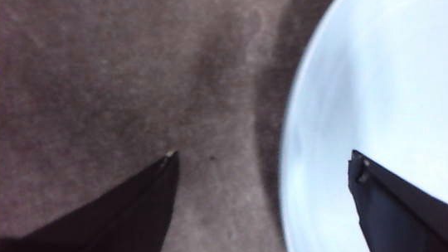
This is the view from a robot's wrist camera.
Q1. From the end effector's own viewpoint, up or down to point at the plate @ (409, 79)? Reply in plain English.
A1. For pointing at the plate, the required shift in the wrist image is up.

Q2. From the jaws, how far left or right is the plate? Reply in plain English.
A2. Measured left/right from the fingertips, the plate sits 6.3 cm to the right.

